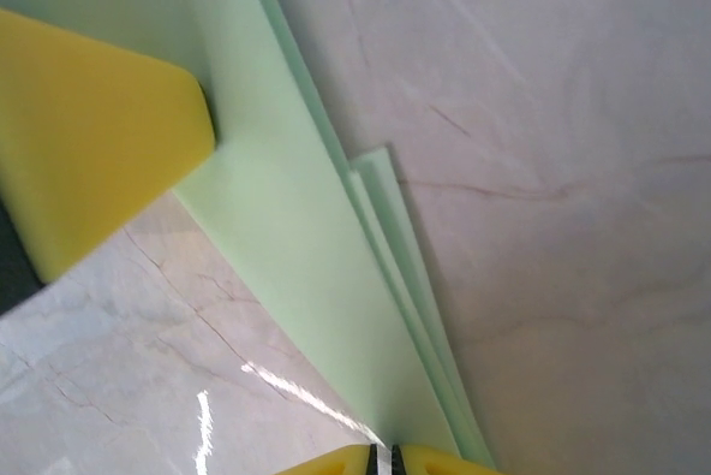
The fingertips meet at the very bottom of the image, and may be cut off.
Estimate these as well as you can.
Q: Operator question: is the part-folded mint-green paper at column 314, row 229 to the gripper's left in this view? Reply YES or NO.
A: YES
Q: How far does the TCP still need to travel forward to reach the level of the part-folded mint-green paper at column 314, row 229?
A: 1.3 cm
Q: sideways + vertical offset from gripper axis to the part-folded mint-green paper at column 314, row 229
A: left: 1.3 cm and up: 4.5 cm
